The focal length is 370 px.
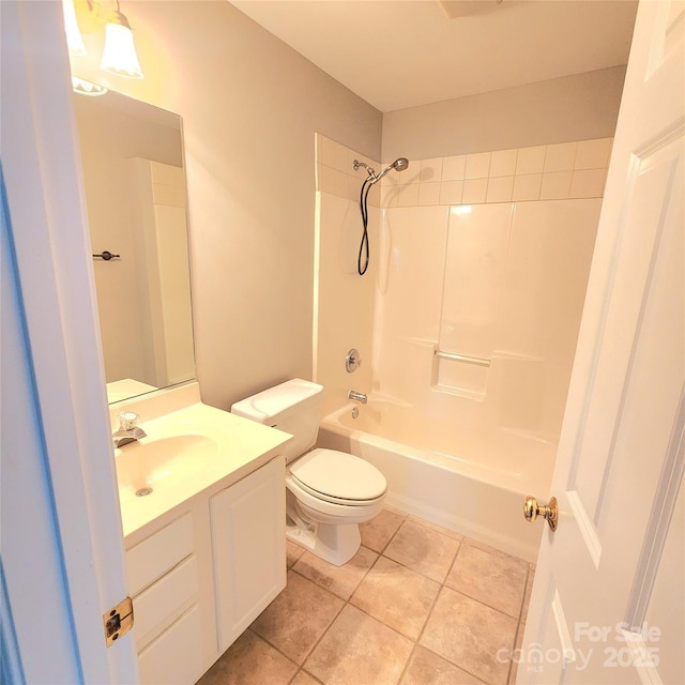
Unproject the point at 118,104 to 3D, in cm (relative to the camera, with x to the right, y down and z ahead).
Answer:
(-73, -77, 119)

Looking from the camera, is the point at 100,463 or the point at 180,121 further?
the point at 180,121

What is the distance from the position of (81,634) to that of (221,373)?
1273mm

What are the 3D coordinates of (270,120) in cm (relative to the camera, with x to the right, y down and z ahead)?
(-33, -102, 170)

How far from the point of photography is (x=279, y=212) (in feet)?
5.98

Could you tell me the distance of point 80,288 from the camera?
396 mm

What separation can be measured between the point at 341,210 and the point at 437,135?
78 centimetres

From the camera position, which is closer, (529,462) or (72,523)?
(72,523)

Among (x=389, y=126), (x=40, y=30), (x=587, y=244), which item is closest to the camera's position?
(x=40, y=30)

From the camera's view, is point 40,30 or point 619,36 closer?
point 40,30

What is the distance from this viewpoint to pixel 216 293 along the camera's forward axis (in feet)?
5.24

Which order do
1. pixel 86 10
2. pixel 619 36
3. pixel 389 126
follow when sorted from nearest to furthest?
pixel 86 10
pixel 619 36
pixel 389 126

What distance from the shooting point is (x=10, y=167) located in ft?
1.08

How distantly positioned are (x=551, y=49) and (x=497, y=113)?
433 millimetres

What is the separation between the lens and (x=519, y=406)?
231cm

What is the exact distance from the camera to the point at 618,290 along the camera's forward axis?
1.93 feet

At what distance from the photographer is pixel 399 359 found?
8.89 ft

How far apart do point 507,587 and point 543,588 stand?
3.48ft

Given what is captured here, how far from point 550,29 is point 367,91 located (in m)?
0.95

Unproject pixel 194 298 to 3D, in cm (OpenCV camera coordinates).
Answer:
(-61, -18, 151)

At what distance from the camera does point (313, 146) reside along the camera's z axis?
1.95 metres

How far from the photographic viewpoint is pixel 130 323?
133cm

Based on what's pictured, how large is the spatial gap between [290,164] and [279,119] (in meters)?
0.20
